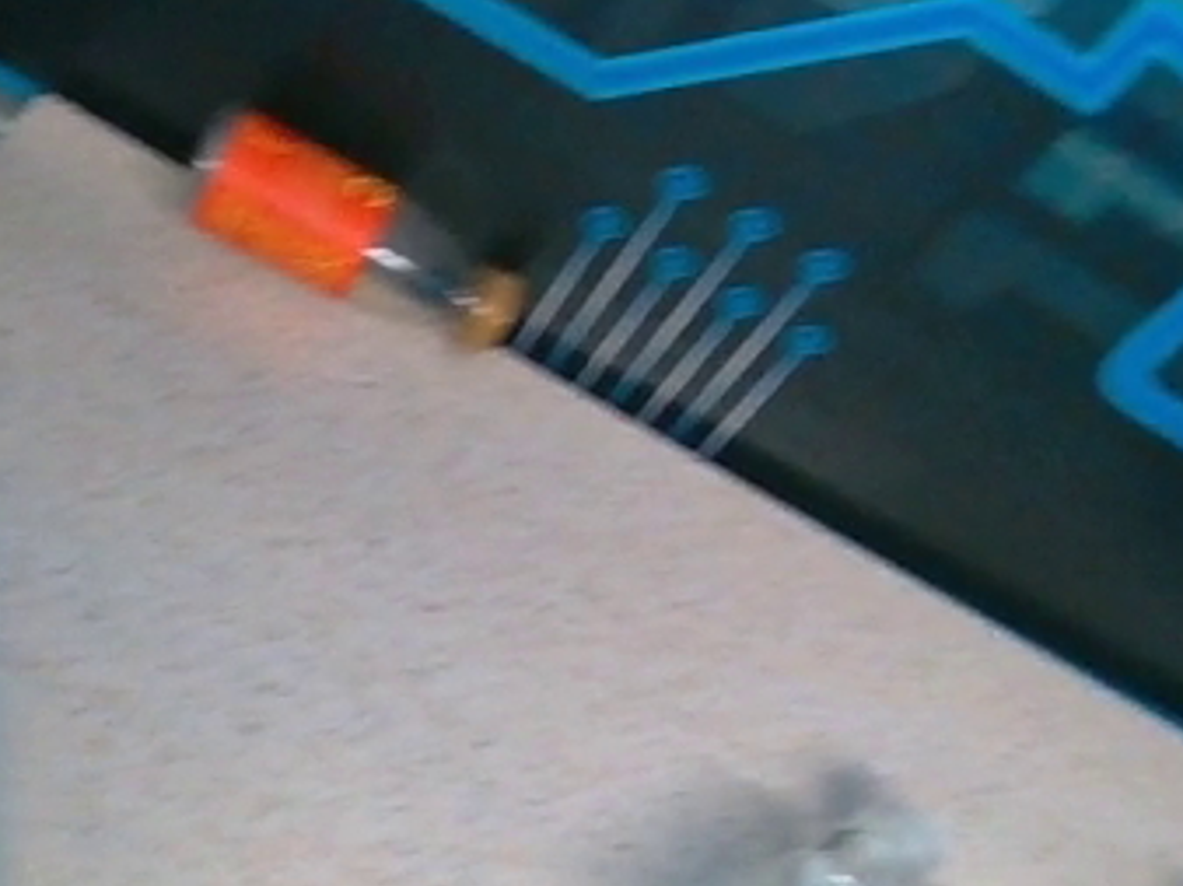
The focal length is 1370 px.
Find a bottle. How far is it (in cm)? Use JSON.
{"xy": [288, 201], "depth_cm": 59.5}
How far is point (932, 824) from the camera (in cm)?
62.3
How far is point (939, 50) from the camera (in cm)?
52.5
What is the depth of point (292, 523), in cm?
56.8
